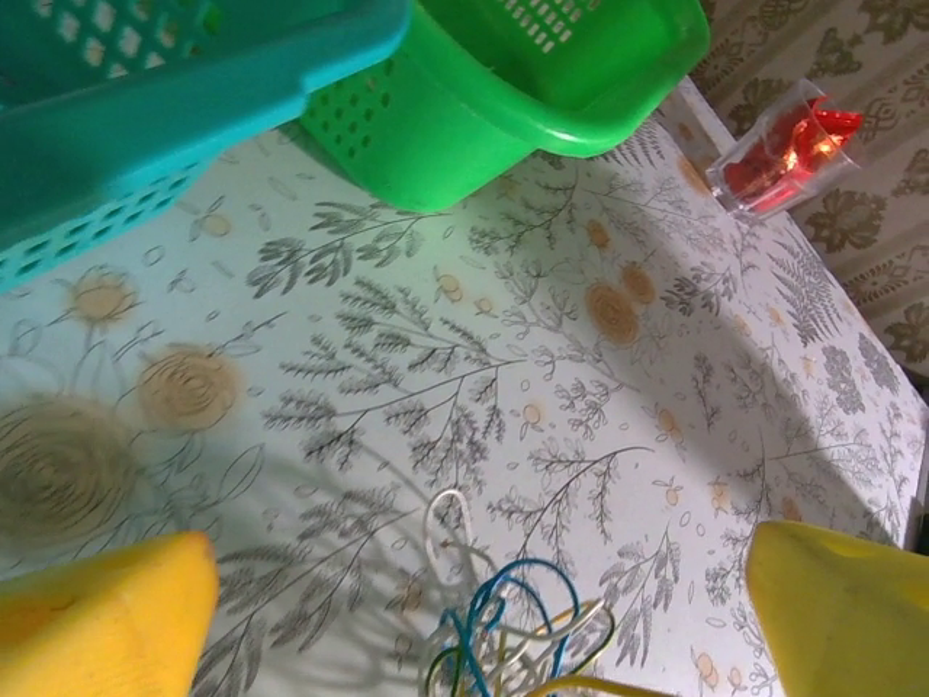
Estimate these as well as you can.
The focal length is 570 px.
how far to the red cup at [784, 145] from the fingertips
I need it in inches. Use a full sentence.
The gap from the gripper tips to the red cup at [784, 145] is around 17.4 in.

